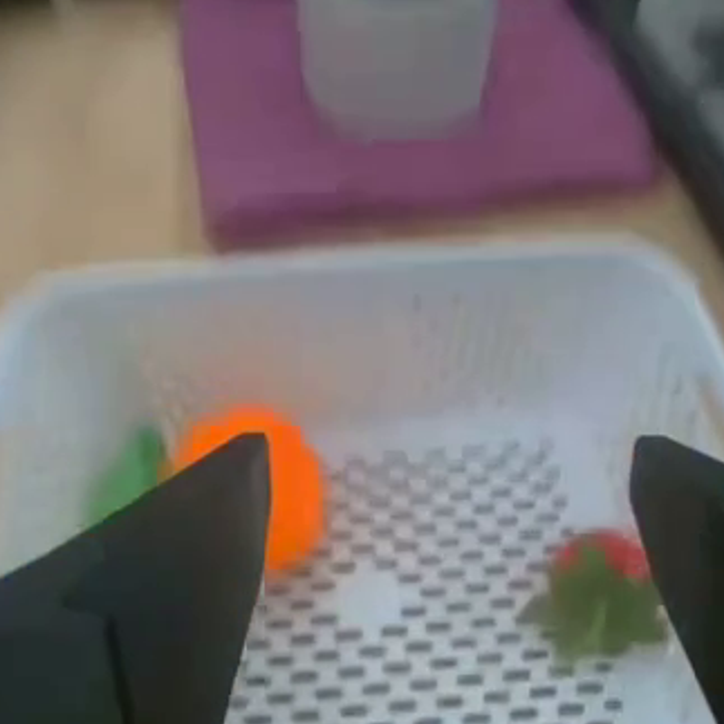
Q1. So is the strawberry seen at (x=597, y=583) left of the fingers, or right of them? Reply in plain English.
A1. In this image, the strawberry seen at (x=597, y=583) sits on the gripper's right.

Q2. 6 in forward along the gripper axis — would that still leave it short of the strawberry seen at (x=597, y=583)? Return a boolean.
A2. False

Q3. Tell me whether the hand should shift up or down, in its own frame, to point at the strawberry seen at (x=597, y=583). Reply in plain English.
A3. In the tool frame, pointing straight at the strawberry seen at (x=597, y=583) requires the gripper to move down.

